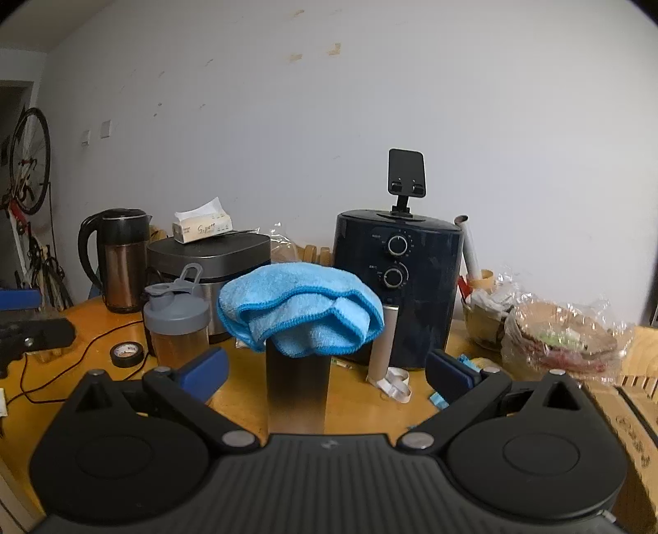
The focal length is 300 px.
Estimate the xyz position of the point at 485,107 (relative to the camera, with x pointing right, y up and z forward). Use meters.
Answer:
(0.498, 0.531, 0.757)

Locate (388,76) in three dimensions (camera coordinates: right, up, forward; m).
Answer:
(0.199, 0.640, 0.810)

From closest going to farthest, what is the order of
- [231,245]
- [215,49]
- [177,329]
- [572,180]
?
[177,329] → [231,245] → [572,180] → [215,49]

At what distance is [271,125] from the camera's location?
94.8cm

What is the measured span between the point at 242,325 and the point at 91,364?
44.1 cm

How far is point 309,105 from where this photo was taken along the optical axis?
89.9cm

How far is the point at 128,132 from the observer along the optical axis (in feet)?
3.621

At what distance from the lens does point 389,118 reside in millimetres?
850

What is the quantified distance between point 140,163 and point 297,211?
31.81 inches

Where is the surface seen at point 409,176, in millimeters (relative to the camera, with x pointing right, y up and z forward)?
(153, 184, 525)

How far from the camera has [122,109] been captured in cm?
108.1

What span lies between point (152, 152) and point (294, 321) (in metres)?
1.265

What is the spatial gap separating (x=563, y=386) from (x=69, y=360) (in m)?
0.734

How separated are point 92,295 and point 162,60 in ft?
3.474

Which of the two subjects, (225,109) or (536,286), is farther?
(225,109)

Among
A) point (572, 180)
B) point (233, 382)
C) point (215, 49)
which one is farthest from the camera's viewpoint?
point (215, 49)

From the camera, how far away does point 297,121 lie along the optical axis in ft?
3.033

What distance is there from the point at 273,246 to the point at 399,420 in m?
0.578

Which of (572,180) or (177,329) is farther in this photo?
(572,180)

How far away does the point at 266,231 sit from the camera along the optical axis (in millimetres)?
1046

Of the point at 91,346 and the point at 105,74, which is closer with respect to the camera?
the point at 91,346

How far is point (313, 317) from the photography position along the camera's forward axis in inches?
9.05

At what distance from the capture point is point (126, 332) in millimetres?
611
